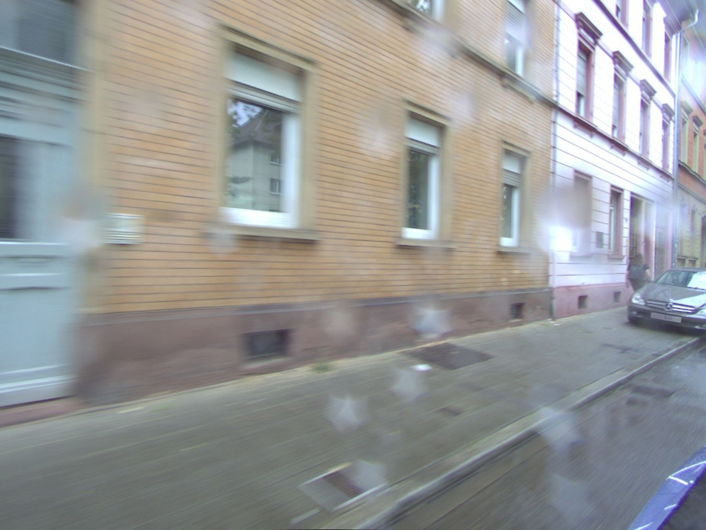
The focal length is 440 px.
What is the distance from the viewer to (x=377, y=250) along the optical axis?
6074 millimetres

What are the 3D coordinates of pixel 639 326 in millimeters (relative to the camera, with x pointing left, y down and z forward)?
(-6440, 1322, 10239)

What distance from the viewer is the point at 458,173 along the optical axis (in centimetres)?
742

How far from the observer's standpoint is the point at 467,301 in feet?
24.6

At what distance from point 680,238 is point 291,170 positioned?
63.1 ft

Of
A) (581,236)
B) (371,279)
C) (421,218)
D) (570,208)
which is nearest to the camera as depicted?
(371,279)

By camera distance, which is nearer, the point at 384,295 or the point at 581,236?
the point at 384,295

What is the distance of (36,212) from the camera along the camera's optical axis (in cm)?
349

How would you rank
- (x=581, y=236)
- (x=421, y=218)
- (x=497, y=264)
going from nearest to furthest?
(x=421, y=218) → (x=497, y=264) → (x=581, y=236)

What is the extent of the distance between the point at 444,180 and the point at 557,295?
4548mm

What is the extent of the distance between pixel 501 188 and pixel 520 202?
1.22 metres

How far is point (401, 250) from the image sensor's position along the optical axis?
6.44 m

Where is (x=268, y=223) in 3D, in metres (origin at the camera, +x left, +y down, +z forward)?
(0.99, -0.46, 5.05)

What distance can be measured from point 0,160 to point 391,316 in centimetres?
461

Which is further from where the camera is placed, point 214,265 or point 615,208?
point 615,208

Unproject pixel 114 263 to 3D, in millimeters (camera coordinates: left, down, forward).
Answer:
(2077, -15, 3715)

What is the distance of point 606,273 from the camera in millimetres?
12679

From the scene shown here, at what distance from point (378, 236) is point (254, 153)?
1.96m

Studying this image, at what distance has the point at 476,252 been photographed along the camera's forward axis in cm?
785

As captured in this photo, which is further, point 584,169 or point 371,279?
point 584,169

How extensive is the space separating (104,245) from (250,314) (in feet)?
5.01

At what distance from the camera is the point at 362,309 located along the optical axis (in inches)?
225

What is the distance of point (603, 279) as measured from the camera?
12478mm
